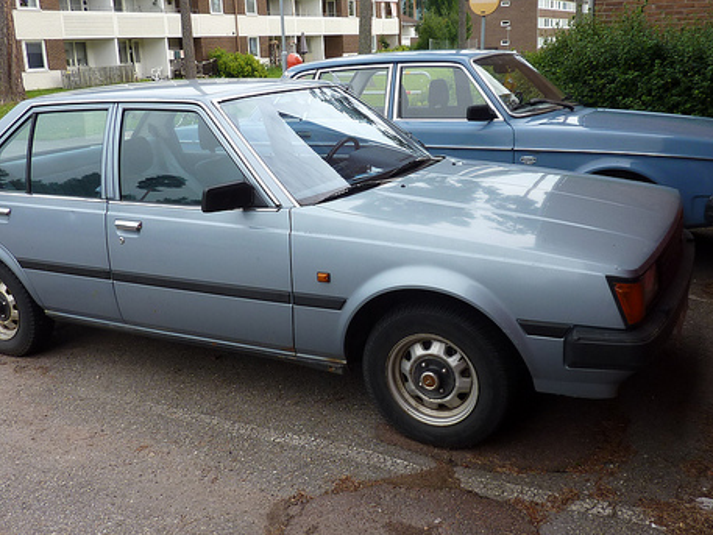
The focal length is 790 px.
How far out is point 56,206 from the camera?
15.2 ft

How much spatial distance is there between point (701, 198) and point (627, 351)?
3.32 m

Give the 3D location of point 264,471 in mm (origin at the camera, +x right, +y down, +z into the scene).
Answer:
(-433, 960, 3734)

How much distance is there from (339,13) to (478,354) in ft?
192

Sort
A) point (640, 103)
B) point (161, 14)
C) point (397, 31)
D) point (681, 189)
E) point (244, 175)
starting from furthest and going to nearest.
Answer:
point (397, 31) → point (161, 14) → point (640, 103) → point (681, 189) → point (244, 175)

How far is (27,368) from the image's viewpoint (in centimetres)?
505

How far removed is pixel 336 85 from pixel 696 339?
2868 mm

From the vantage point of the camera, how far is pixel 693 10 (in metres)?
10.9

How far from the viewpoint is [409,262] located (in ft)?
11.8

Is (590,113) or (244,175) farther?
(590,113)

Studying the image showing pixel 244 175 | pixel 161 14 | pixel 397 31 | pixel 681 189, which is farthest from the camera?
pixel 397 31

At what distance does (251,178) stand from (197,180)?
0.38 meters

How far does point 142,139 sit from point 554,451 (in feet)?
9.07

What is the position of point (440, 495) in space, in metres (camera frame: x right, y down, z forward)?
(0.37, 0.99, 3.47)

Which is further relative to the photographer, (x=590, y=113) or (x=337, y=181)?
(x=590, y=113)

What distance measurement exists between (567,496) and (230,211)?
82.6 inches

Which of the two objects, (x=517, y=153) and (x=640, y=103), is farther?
(x=640, y=103)

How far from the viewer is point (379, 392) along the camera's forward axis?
3.86 metres

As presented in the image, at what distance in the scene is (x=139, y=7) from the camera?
4319 cm

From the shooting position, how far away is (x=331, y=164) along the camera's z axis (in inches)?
170

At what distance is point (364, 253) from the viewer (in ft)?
12.2

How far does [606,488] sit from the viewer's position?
3474 mm

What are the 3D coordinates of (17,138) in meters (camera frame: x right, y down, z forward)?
(-2.12, -0.81, 4.91)
